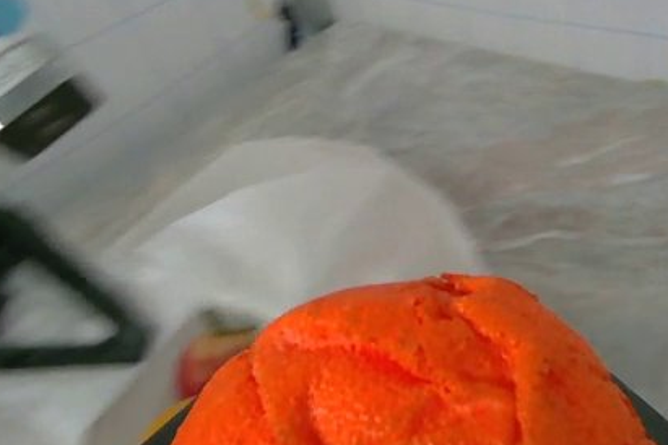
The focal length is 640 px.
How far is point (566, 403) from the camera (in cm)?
7.1
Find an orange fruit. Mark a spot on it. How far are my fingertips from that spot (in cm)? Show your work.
Where the fingertips would meet: pixel (417, 406), depth ≈ 9.5 cm
Orange fruit: pixel (425, 421), depth ≈ 6.7 cm
Ahead = object depth - fingertip depth = 6.7 - 9.5 = -2.8 cm
Right of the fingertips ≈ 0.0 cm
Down from the fingertips ≈ -0.9 cm
Total distance = sqrt(ahead^2 + right^2 + down^2) = sqrt((-2.8)^2 + 0.0^2 + (-0.9)^2) = 2.9 cm
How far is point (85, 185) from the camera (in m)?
0.77
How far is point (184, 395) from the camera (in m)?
0.41
